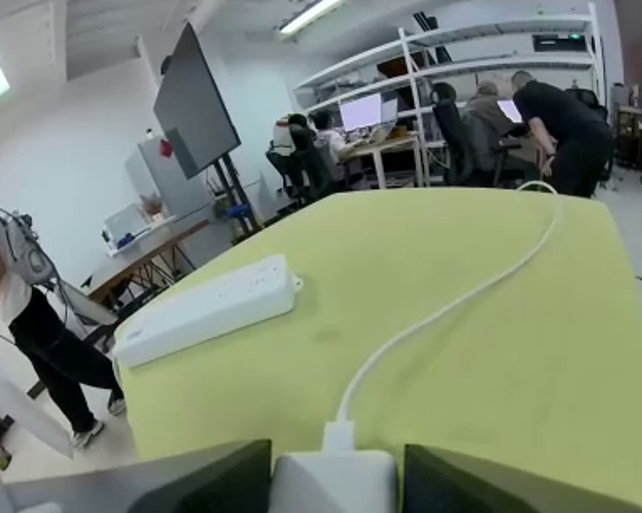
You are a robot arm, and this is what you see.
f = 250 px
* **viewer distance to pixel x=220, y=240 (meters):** 2.939
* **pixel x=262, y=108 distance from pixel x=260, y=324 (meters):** 3.974
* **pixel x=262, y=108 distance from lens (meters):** 3.471
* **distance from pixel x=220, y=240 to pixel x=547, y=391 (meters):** 3.139
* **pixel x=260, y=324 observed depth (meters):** 0.231
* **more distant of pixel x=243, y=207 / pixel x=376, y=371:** pixel x=243, y=207
